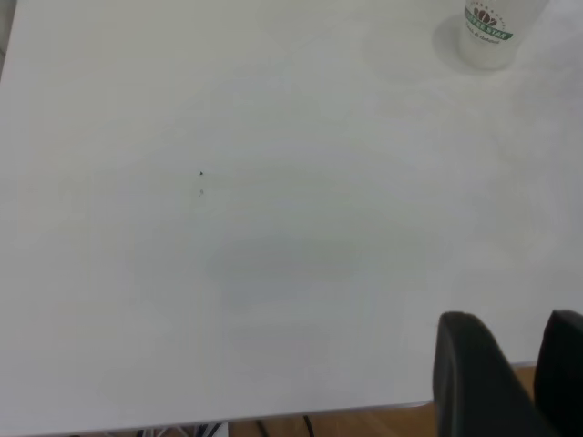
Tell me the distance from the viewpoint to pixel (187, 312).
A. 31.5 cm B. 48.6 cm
B
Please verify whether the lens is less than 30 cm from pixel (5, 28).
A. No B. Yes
A
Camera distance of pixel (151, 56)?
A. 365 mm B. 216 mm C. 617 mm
C
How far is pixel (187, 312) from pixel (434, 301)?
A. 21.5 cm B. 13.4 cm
A
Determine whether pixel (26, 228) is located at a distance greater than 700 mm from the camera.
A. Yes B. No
B
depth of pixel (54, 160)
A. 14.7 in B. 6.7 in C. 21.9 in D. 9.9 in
C
